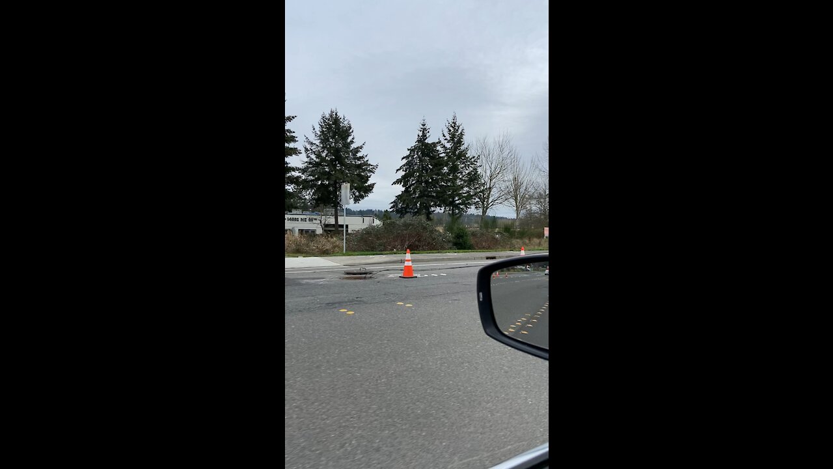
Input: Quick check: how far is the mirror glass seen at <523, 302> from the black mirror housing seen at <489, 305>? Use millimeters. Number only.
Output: 63
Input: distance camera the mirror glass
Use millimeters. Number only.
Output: 894
